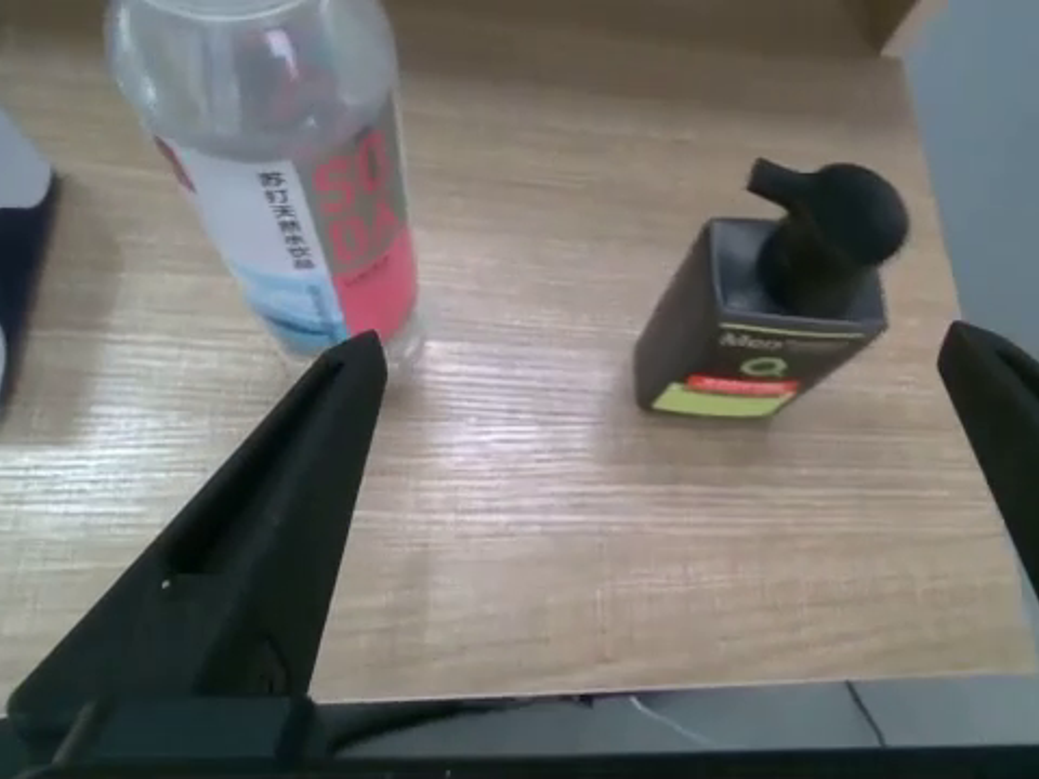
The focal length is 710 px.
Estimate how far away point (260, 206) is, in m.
0.156
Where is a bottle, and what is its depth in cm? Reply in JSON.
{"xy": [771, 304], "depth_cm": 21.0}
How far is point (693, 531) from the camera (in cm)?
30.0
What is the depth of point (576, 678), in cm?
27.2
